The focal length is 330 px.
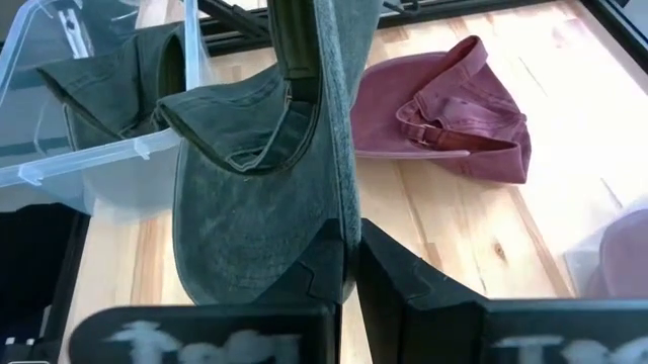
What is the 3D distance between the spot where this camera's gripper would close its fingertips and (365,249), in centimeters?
2.3

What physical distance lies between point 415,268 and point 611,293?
30.5cm

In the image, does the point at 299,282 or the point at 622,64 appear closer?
the point at 299,282

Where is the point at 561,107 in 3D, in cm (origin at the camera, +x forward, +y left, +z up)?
(40.9, -30.2, 9.2)

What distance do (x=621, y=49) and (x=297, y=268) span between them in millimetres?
598

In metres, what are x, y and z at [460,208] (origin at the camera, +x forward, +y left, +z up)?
(0.355, -0.151, -0.031)

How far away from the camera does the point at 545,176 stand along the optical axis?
1.199 ft

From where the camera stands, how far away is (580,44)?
0.459 metres

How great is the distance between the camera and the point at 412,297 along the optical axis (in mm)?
60

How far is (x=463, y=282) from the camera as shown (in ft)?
1.046

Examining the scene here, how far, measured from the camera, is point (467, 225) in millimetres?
346

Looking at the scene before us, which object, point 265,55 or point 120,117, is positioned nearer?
point 120,117

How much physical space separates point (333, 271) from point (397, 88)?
377mm

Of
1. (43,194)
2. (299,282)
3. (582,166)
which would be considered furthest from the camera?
(582,166)

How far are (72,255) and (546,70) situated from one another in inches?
24.95

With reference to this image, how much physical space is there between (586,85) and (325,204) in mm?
463

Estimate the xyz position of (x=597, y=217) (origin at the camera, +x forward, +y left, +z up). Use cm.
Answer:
(33.8, -28.7, -3.9)

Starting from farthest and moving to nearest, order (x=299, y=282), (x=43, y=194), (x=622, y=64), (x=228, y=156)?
1. (x=622, y=64)
2. (x=43, y=194)
3. (x=228, y=156)
4. (x=299, y=282)

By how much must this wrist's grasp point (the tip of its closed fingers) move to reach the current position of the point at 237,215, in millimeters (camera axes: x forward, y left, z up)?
(72, 56, -1)

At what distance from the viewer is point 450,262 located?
329 mm

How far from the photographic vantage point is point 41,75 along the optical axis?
12.87 inches

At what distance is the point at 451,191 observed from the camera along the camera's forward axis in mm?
366

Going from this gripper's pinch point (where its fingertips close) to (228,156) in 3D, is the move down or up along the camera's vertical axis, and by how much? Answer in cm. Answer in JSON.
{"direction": "up", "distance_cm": 3.2}

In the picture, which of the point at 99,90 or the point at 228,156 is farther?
the point at 99,90

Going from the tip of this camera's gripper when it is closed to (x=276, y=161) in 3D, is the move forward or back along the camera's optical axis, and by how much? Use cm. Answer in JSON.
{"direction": "forward", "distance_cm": 6.1}

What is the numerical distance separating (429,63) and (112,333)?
42.2cm

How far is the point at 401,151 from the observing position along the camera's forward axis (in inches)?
14.33
